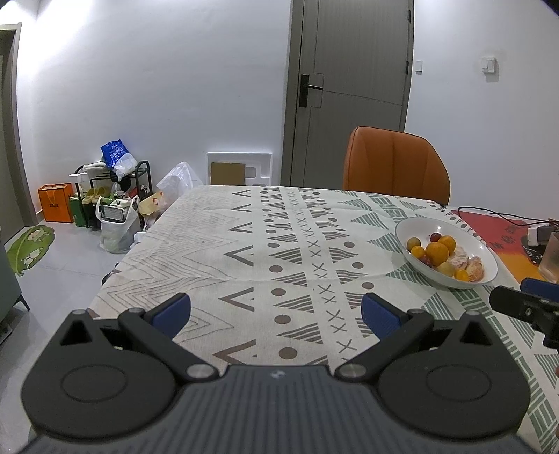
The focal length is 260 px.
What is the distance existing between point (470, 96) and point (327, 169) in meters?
1.12

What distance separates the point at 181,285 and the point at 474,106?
1.45 metres

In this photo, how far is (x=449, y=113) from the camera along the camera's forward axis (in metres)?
1.13

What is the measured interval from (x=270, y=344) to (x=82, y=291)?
1503 millimetres

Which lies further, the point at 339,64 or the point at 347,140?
the point at 347,140

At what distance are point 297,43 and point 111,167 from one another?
1.52 meters

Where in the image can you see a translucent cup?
(552, 258)

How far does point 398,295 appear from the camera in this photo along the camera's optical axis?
1.052 ft

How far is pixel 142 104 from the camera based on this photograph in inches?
60.11

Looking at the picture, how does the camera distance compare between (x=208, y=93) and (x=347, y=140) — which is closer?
(x=208, y=93)

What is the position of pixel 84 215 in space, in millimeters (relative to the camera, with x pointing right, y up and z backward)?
(-1555, 145, -1673)

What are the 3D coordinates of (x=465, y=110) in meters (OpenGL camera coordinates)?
(0.989, 0.648, -0.986)

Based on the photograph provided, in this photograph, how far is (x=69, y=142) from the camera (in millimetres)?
1580

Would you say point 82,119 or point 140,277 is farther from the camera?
point 82,119

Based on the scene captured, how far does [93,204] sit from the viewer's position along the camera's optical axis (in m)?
1.61

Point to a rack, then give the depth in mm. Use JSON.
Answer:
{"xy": [146, 175], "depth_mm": 1754}

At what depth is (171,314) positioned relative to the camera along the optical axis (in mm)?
111

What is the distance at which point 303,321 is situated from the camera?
0.28m

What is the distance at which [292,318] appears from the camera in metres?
0.29
